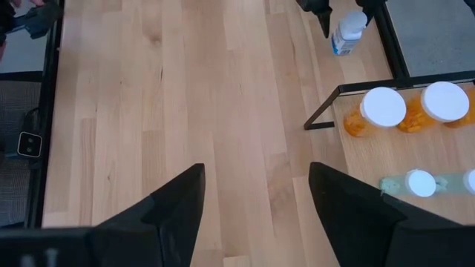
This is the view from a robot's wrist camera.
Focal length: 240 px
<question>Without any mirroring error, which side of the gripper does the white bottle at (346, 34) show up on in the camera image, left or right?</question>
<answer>right</answer>
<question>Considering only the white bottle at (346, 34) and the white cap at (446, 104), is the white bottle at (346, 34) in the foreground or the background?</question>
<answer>the background</answer>
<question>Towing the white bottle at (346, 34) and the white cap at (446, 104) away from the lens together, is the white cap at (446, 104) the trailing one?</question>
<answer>yes</answer>
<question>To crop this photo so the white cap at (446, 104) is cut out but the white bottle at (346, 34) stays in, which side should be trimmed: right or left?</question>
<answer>right</answer>
